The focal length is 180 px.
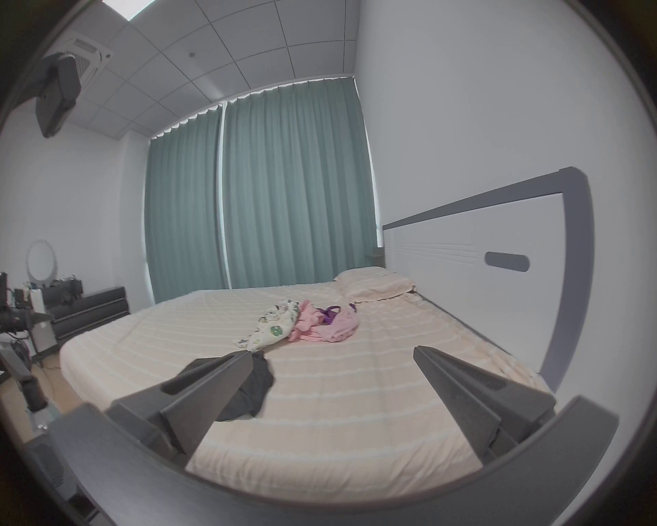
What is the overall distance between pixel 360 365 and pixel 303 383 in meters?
0.17

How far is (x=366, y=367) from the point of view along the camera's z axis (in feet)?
1.48

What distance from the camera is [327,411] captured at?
0.31 m

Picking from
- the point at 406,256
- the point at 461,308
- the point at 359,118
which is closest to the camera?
the point at 461,308

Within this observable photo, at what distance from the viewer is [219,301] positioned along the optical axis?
48.80 inches

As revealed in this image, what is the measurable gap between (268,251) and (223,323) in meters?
1.21

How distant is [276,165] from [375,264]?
1552 mm

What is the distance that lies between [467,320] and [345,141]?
2042 millimetres

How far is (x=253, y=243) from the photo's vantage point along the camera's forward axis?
1.94 meters

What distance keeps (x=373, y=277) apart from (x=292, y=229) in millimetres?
1172

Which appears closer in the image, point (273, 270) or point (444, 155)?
point (444, 155)

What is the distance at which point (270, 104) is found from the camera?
5.649ft

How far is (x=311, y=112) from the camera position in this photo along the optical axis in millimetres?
1726

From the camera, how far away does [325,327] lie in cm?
64.7

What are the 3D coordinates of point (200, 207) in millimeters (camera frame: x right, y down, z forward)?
(-1627, -722, 1893)

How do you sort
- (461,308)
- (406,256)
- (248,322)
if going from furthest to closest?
(406,256) > (248,322) > (461,308)

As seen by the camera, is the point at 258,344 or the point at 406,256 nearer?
the point at 258,344

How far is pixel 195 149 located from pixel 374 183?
7.925 feet

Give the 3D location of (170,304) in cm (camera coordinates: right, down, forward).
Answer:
(-130.9, 34.0, 115.6)

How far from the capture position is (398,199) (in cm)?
115.8

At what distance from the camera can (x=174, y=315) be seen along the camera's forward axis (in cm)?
92.3

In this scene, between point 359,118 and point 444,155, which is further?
point 359,118

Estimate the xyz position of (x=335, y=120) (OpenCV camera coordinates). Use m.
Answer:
(0.086, -1.676, 1.726)
